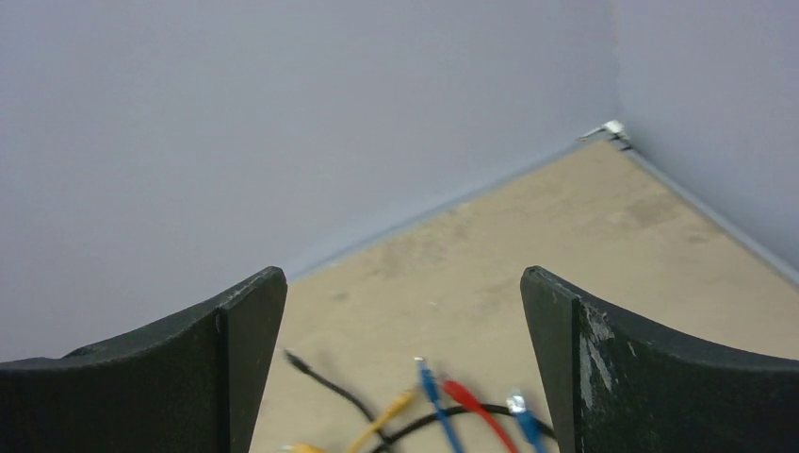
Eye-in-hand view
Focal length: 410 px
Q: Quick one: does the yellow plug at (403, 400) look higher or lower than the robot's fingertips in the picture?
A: lower
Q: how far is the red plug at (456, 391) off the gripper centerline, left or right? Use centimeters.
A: 4.5 centimeters right
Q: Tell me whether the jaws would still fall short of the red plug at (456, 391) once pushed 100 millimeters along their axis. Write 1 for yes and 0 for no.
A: 0
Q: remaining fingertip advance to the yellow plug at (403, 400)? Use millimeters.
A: 63 millimeters
